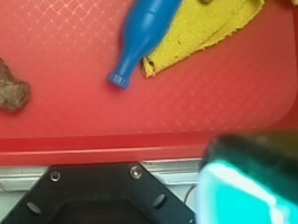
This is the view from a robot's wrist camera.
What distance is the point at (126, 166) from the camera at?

0.277m

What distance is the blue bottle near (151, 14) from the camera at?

0.277m

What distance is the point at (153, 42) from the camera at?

0.285m

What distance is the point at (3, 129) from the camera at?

0.277m

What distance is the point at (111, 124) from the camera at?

0.297m

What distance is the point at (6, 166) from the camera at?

0.280m

